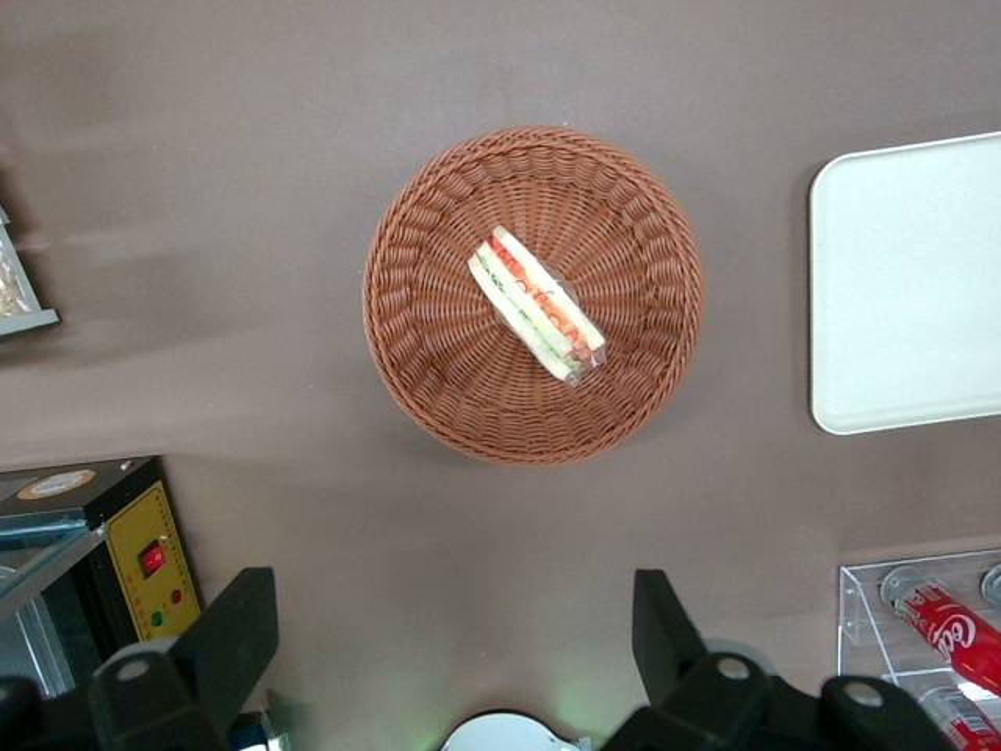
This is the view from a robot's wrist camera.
Regardless of apparent size in the photo, which is smaller, the sandwich or the round reddish-brown wicker basket near (423,359)?
The sandwich

Is the round reddish-brown wicker basket near (423,359) on the right-hand or left-hand side of the cream tray near (923,283) in this picture?
Left

From the camera's view, to reach the cream tray near (923,283), which way must the sandwich travel horizontally?
Right

